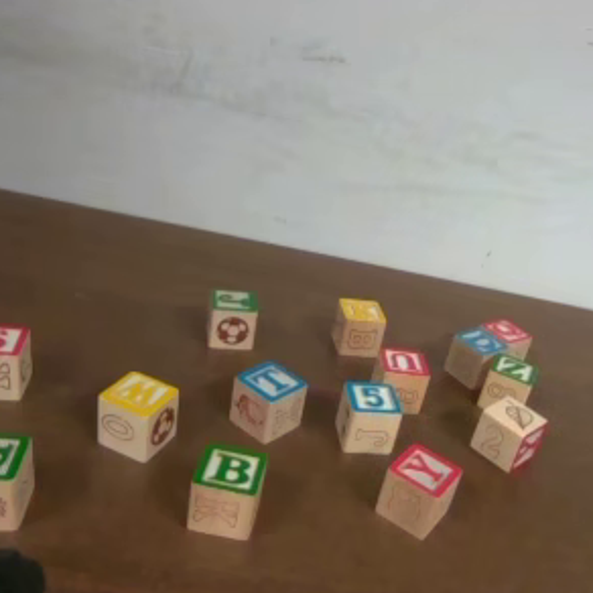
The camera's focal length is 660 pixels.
**Do you know how wide the cube at [419, 488] is?
A: 0.6 inches
B: 1.4 inches
C: 3.0 inches**
B: 1.4 inches

**Estimate the camera's range to the yellow block at [139, 394].
A: 7.3 inches
B: 13.4 inches**
B: 13.4 inches

